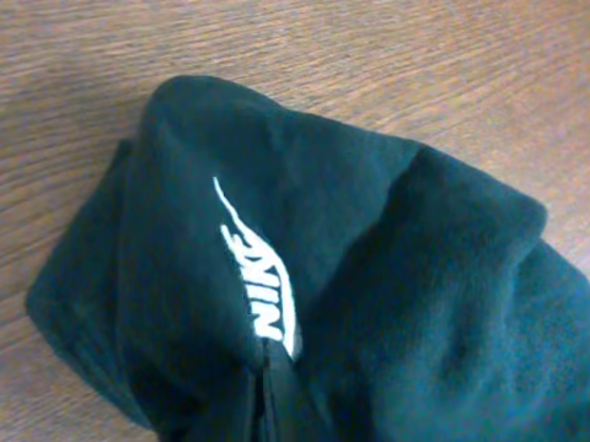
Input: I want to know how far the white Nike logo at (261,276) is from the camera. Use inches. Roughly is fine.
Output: 4 in
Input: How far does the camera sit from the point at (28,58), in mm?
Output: 130 mm
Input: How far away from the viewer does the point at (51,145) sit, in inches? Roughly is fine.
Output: 5 in
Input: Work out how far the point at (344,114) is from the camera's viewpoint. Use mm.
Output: 189 mm
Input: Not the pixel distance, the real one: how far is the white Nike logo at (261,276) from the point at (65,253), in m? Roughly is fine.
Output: 0.06 m
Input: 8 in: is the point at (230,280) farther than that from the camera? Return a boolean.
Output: false
